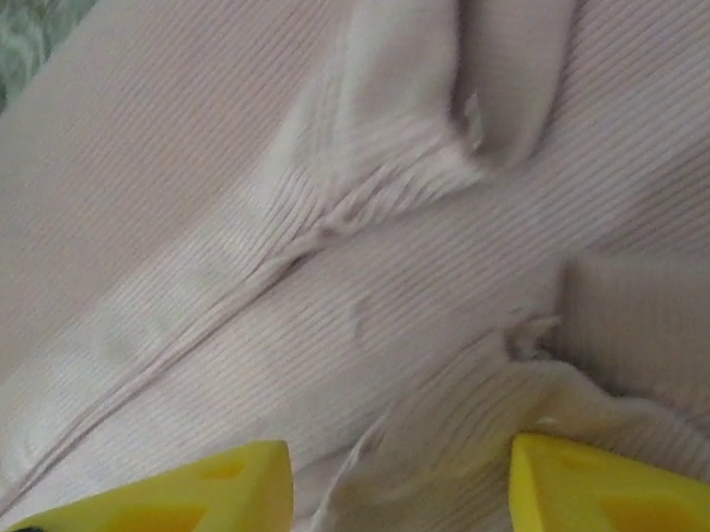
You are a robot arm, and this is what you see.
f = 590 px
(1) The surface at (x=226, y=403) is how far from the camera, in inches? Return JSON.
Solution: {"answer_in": 4.8}
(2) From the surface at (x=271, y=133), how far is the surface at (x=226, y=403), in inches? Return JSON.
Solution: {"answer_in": 2.2}
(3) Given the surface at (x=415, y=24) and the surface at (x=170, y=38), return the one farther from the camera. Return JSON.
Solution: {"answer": "surface at (x=170, y=38)"}
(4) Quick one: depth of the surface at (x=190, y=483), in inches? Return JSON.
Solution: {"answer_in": 3.1}
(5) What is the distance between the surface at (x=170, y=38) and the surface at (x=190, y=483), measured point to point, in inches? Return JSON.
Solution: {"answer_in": 3.6}
